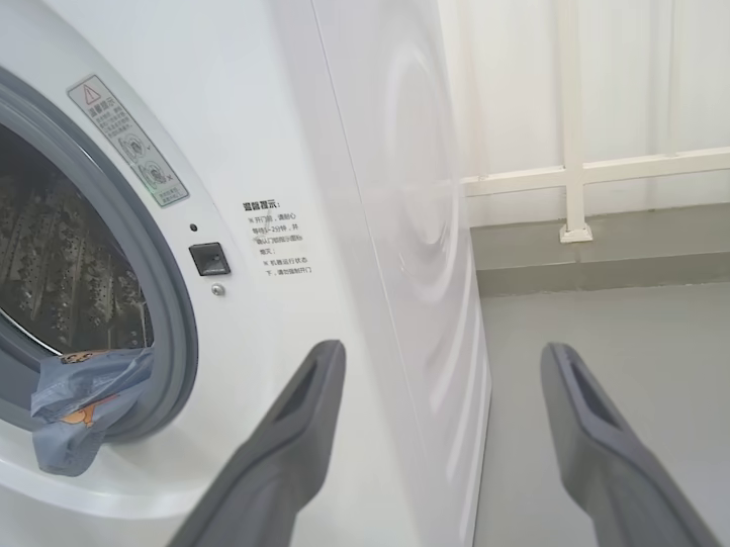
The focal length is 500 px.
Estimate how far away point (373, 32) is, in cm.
34.4
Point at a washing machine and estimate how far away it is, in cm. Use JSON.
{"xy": [120, 141], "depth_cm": 28.7}
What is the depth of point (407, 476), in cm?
36.5
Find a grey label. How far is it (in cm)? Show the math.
Pixel: (89, 92)
Opposite edges: (80, 82), (178, 200)
Size in the image = sqrt((178 - 80)^2 + (200 - 82)^2) = 153 px
True size ≈ 8.3 cm
Distance = focal length * true size / size in the image = 500 * 8.3 / 153 = 27.1 cm
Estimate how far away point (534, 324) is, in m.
0.95
